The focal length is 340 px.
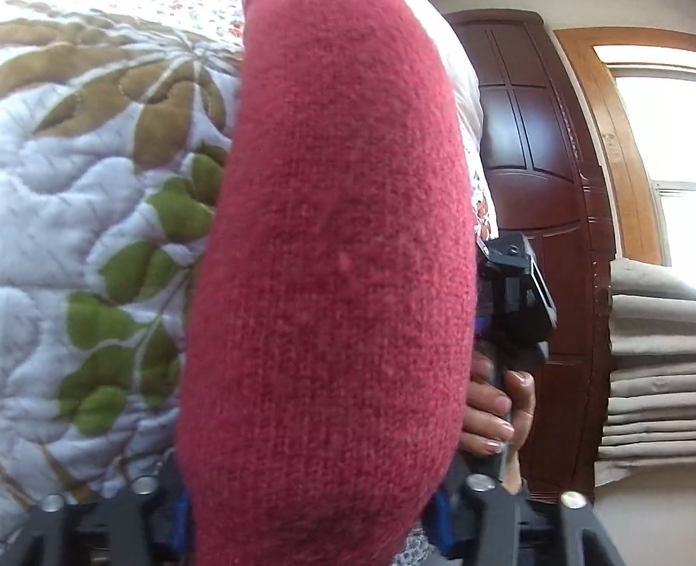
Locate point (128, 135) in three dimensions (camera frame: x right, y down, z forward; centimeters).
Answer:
(-6.7, -5.0, 8.4)

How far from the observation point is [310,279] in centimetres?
7.1

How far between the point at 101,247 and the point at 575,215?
1063 mm

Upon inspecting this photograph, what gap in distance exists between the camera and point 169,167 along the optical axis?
0.321ft

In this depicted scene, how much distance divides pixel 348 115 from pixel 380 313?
0.162ft

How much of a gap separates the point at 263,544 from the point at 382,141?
10.3cm

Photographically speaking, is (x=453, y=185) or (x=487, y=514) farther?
(x=453, y=185)

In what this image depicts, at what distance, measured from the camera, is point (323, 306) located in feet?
0.232

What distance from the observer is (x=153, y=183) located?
93mm

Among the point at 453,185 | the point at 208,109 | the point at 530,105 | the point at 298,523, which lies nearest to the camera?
the point at 298,523

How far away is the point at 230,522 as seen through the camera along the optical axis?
0.063 m

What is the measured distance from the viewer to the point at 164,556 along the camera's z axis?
52 millimetres

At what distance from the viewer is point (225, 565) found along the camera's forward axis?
0.062 metres

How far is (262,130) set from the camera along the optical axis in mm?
82

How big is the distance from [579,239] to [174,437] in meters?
1.035

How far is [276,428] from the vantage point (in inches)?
2.59

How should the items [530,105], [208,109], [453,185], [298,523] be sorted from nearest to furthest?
[298,523] → [453,185] → [208,109] → [530,105]

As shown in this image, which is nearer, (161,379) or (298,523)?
(298,523)

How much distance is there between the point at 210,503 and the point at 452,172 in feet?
0.350

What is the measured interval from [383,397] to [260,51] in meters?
0.110

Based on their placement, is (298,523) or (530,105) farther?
(530,105)

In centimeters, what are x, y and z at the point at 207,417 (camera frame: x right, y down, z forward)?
(-3.3, 3.1, 7.0)

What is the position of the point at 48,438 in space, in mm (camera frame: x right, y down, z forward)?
(-83, 40, 59)
